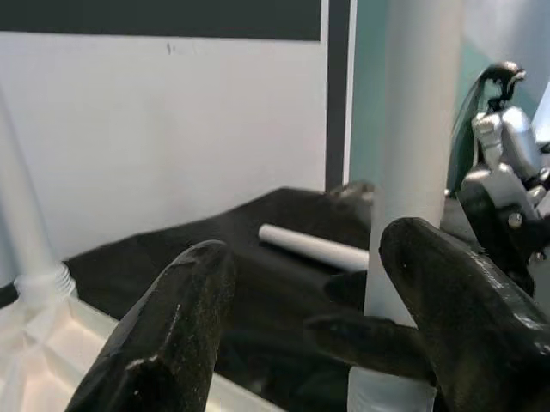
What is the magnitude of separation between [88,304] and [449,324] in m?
0.450

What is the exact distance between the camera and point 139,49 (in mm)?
524

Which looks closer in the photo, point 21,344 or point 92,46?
point 21,344

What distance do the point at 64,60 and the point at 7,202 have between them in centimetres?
23.1

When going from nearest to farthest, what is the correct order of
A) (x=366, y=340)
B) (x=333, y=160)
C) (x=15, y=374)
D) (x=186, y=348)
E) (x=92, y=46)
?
1. (x=186, y=348)
2. (x=366, y=340)
3. (x=15, y=374)
4. (x=92, y=46)
5. (x=333, y=160)

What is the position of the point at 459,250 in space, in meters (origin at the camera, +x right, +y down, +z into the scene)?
(0.039, 0.010, 0.075)

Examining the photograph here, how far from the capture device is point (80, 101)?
487 mm

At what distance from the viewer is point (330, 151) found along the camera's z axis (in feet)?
2.861

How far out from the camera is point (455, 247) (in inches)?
3.02

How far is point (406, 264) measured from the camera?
9.1cm

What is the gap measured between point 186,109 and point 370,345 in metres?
0.552

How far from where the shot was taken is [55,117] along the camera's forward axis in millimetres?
471

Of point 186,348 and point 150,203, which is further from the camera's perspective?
point 150,203

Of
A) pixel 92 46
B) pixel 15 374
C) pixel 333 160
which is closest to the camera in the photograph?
pixel 15 374

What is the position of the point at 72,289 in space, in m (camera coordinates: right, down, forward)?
(-0.229, 0.094, 0.384)

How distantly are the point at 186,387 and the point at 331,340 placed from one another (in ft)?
0.295

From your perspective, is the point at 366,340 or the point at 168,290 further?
the point at 366,340

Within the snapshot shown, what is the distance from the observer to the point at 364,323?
0.141m

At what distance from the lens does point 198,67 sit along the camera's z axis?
59.8cm

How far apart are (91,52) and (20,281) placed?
31.9 cm

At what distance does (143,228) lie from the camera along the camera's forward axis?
0.600 meters

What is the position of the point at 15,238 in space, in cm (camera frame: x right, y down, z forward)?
(-26.1, 3.3, 34.1)

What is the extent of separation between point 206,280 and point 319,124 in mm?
828
